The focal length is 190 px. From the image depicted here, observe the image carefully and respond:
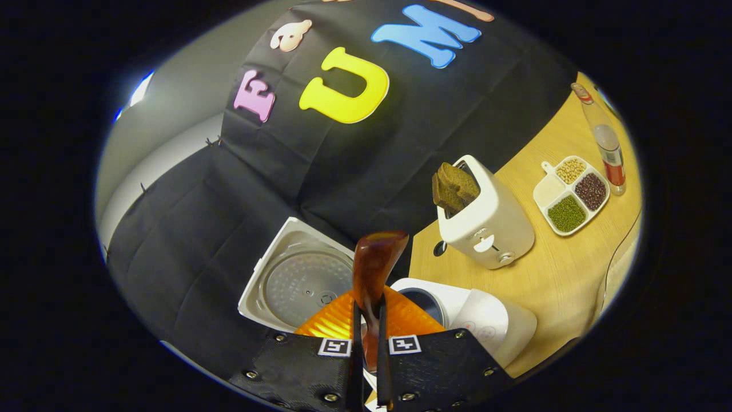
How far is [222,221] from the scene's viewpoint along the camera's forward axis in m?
0.78

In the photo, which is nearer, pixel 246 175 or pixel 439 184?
pixel 439 184

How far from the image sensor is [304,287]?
0.28 meters

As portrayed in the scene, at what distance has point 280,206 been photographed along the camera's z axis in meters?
0.94

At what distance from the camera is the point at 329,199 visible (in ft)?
2.81

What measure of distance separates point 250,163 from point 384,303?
3.584 ft

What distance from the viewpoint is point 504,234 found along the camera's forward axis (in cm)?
24.5

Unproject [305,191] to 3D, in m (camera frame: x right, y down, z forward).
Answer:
(-0.306, -0.100, 0.875)

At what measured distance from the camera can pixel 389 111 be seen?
568 millimetres

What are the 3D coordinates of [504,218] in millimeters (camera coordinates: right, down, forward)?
(218, 17, 233)

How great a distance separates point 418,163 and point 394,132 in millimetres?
160

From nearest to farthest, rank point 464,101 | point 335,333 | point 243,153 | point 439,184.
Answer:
point 335,333, point 439,184, point 464,101, point 243,153

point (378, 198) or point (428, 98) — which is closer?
point (428, 98)

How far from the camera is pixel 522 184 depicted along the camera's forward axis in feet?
1.22

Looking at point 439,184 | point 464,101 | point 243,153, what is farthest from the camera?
point 243,153

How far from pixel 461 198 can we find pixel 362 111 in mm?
509

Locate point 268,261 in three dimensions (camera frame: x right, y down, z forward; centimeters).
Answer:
(-16.4, 9.9, 26.4)

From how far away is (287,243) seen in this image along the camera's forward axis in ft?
0.94

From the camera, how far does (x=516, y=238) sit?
9.81 inches

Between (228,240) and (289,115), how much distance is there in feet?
2.51

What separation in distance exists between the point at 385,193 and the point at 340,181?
0.20m

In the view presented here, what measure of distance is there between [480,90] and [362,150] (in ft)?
1.71

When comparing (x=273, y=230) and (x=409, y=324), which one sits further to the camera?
(x=273, y=230)
